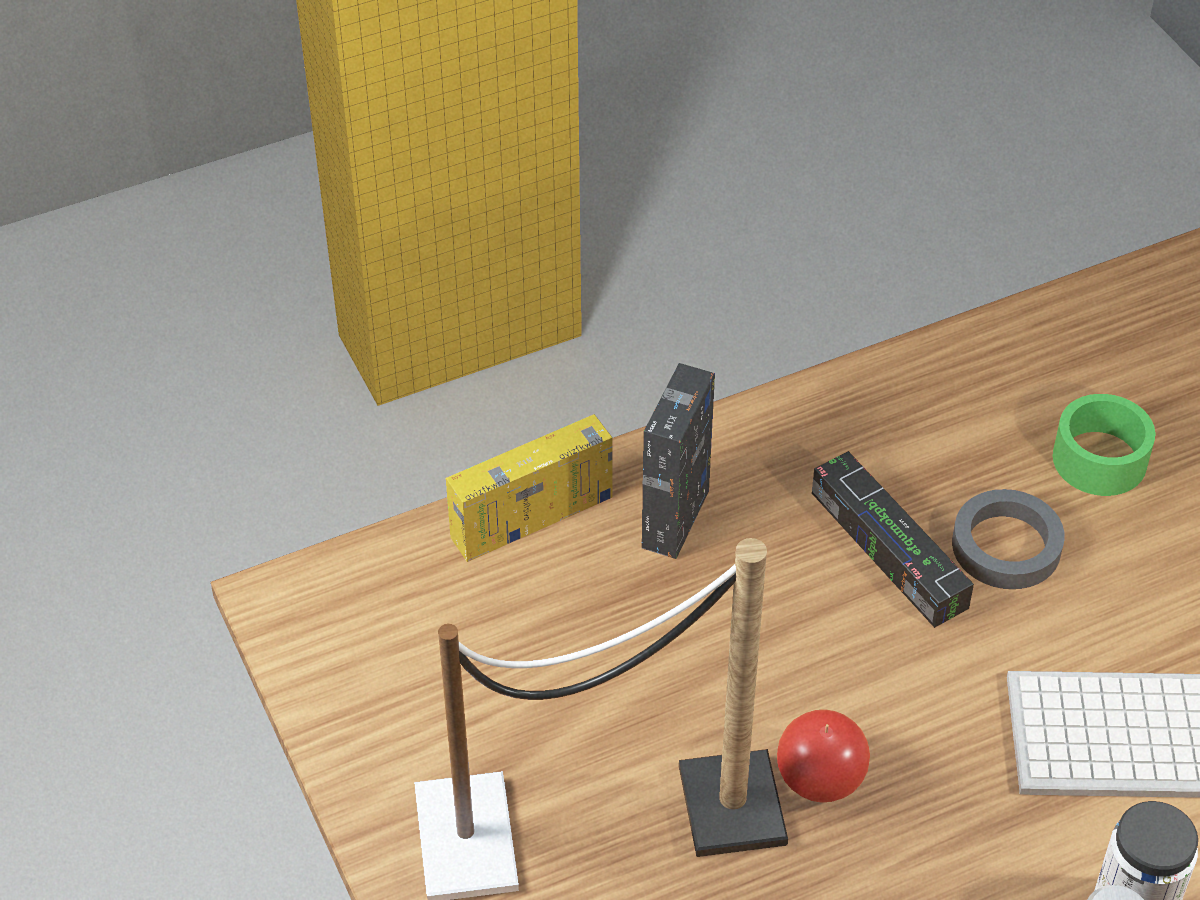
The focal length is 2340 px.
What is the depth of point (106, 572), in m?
3.49
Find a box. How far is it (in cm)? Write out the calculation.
Location: (892, 539)
Opposite edges: (824, 464), (960, 612)
Size in pixels = √((960 - 824)² + (612 - 464)²) = 201 px
True size ≈ 20.4 cm
Depth = focal length × true size / size in pixels = 2340 × 20.4 / 201 = 237.5 cm
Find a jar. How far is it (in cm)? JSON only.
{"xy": [1151, 852], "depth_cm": 192.7}
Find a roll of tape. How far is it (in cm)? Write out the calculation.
Location: (996, 567)
Opposite edges: (954, 527), (1061, 551)
Size in pixels = √((1061 - 954)² + (551 - 527)²) = 110 px
True size ≈ 10.5 cm
Depth = focal length × true size / size in pixels = 2340 × 10.5 / 110 = 223.4 cm
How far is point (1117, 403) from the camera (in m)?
2.37
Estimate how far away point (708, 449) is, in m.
2.30
